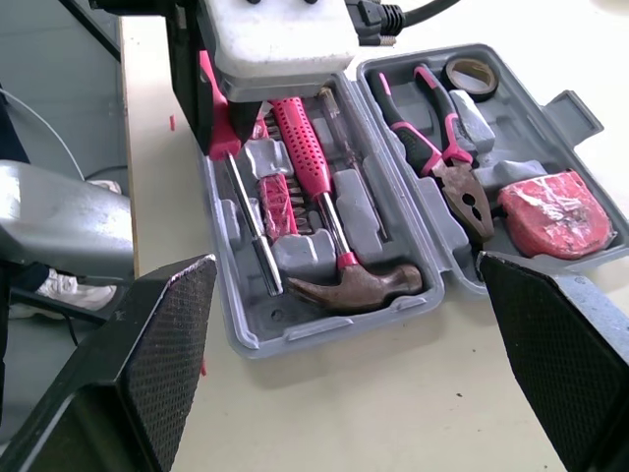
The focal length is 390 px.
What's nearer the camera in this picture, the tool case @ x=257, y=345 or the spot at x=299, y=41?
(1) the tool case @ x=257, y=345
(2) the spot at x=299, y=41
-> (2)
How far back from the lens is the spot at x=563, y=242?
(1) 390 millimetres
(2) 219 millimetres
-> (2)
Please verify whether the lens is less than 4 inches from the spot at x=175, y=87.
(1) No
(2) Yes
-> (1)
